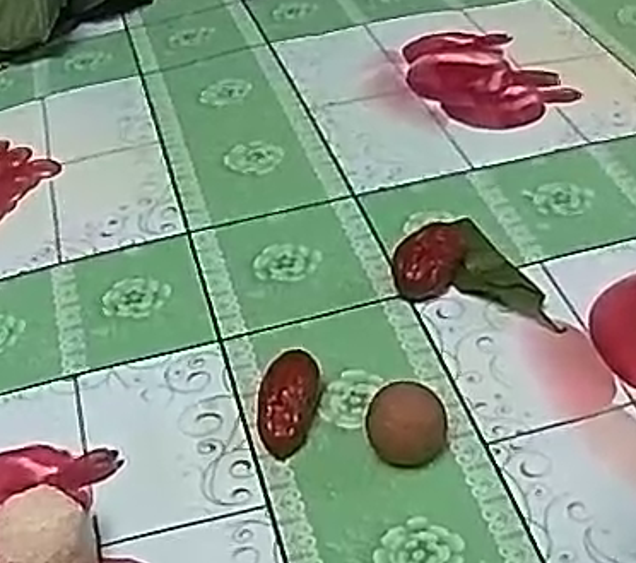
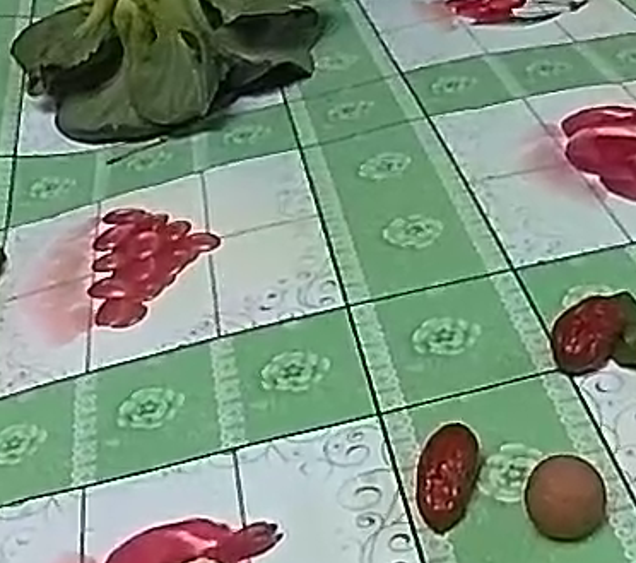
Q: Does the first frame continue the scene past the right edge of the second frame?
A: yes
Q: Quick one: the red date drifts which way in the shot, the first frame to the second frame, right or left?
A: right
